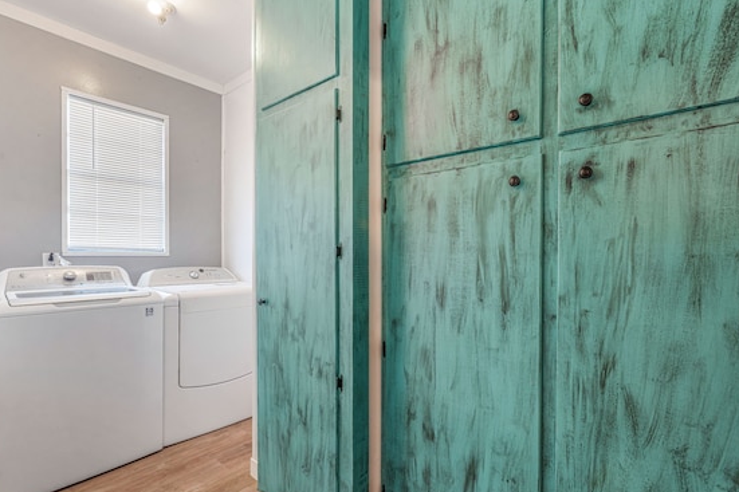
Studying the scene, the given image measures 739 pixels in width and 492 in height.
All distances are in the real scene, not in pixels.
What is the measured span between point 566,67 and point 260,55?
136cm

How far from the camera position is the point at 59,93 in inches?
96.6

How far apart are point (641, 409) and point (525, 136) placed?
75cm

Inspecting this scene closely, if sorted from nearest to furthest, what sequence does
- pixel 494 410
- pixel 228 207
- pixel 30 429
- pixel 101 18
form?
pixel 494 410 → pixel 30 429 → pixel 101 18 → pixel 228 207

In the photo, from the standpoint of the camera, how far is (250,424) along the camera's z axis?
96.2 inches

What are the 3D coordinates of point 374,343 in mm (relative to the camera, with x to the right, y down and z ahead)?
(27, 387, 1341)

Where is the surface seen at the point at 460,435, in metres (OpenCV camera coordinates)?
(0.30, 0.62, 1.10)

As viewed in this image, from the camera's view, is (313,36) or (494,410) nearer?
(494,410)

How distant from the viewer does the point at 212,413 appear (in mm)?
2327

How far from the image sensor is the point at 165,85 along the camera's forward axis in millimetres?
2907

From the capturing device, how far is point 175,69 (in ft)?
9.62

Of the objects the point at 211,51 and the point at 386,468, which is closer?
the point at 386,468

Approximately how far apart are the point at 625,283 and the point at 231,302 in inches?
90.3

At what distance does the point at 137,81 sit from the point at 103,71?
200 millimetres

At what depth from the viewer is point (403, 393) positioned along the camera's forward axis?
127cm

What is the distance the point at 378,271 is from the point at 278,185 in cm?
62

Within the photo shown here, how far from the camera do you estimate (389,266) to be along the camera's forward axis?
132 cm

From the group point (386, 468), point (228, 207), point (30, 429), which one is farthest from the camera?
point (228, 207)

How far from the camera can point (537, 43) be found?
925 mm

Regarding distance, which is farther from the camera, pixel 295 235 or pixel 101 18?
pixel 101 18

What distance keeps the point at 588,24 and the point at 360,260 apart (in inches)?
37.3

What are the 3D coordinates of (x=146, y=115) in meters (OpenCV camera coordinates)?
(-1.73, -1.01, 2.83)

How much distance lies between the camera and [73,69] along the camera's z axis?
2.50 m
